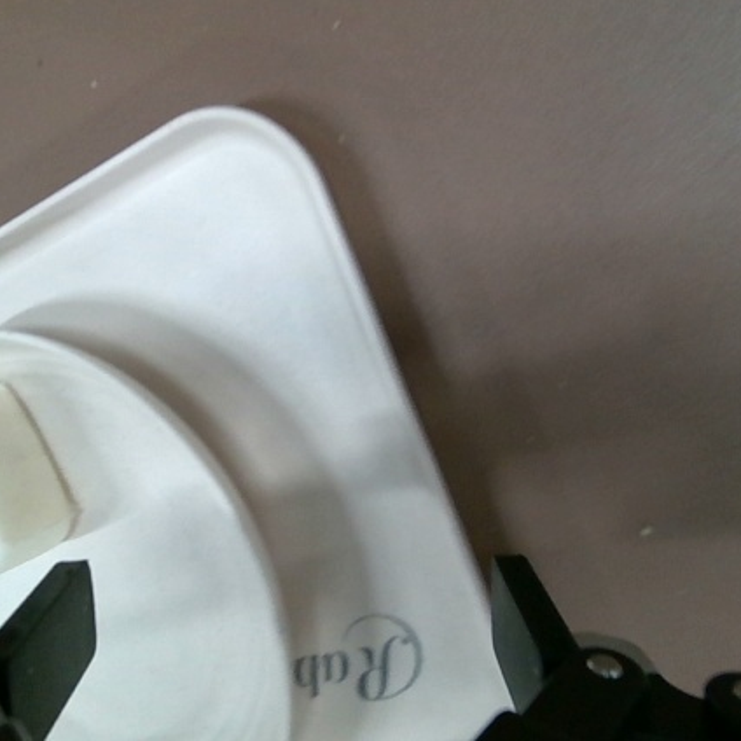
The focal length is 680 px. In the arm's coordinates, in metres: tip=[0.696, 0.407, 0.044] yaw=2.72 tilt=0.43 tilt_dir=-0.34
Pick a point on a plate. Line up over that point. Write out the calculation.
Plate: pixel (191, 661)
Spot straight below the gripper: (356, 506)
Error right in the image ~ -0.062 m
Error up in the image ~ -0.067 m
Image right, in the arm's axes = (cos(yaw), sin(yaw)) = (cos(2.72), sin(2.72)) = (-0.912, 0.409)
Image up, in the arm's axes = (-sin(yaw), cos(yaw)) = (-0.409, -0.912)
Move = error right * image right + error up * image up = -0.062 * (-0.912, 0.409) + (-0.067) * (-0.409, -0.912) = (0.084, 0.036) m
Goal = tip + move = (0.696, 0.407) + (0.084, 0.036) = (0.780, 0.443) m
Length of the move = sqrt(0.084**2 + 0.036**2) = 0.091 m
Lined up already (within 0.02 m)? 0.091 >= 0.02, so no
